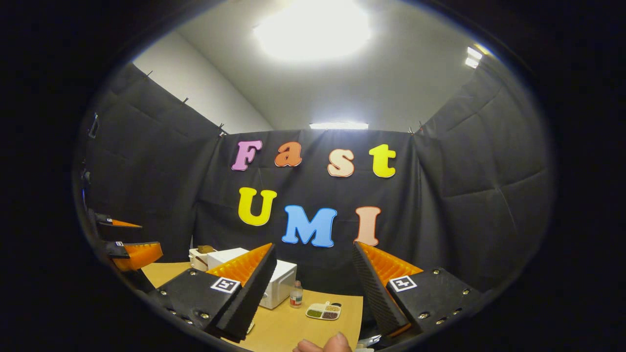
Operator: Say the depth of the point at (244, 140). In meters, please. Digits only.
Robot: 1.298
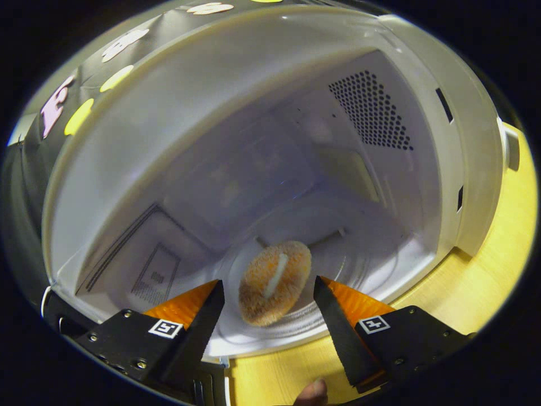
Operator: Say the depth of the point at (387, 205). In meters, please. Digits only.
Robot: 0.149
